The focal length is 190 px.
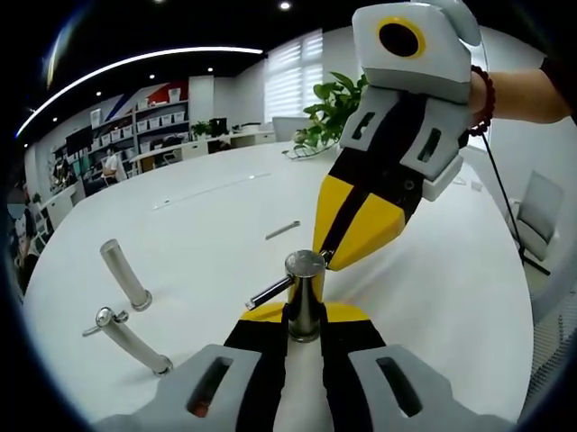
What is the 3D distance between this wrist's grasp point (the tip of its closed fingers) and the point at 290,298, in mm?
27

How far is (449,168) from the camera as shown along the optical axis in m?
0.07

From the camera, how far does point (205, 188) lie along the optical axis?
0.38 m

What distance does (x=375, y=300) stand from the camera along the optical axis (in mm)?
137

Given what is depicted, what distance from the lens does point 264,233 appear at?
228 mm

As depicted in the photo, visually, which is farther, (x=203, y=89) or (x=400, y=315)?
(x=203, y=89)

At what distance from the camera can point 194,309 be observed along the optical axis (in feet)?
0.41

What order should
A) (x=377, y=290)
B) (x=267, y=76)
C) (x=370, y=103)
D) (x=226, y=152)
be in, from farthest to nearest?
(x=267, y=76), (x=226, y=152), (x=377, y=290), (x=370, y=103)

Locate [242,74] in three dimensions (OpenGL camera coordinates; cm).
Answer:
(-160.2, 407.6, -404.0)

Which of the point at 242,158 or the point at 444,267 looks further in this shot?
the point at 242,158

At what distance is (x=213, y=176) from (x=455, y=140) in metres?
0.51

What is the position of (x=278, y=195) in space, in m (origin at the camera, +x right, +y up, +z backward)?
(-0.039, 0.042, -0.335)

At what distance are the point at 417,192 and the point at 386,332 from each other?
99 mm

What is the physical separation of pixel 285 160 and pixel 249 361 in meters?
0.61

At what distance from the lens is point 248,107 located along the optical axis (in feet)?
13.98

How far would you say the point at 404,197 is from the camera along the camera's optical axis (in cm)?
8.4

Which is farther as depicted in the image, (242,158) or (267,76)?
(267,76)

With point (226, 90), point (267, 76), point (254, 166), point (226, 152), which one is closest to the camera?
point (254, 166)

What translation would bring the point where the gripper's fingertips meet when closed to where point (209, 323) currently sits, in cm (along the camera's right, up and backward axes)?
(-7.1, -2.0, 0.0)

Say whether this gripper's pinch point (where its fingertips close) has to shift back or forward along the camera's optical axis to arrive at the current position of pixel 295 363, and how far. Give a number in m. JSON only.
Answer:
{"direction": "back", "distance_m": 0.021}

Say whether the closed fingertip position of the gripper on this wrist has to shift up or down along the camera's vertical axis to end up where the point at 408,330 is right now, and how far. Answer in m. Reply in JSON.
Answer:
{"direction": "down", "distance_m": 0.024}

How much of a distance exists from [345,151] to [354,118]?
29mm

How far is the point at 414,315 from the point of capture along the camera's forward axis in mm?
118

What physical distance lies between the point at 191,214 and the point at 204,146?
2586mm

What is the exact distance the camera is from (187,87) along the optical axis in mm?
3451

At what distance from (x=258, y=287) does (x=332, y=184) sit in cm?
10.5

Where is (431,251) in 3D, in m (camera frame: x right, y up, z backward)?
(0.158, -0.039, -0.188)
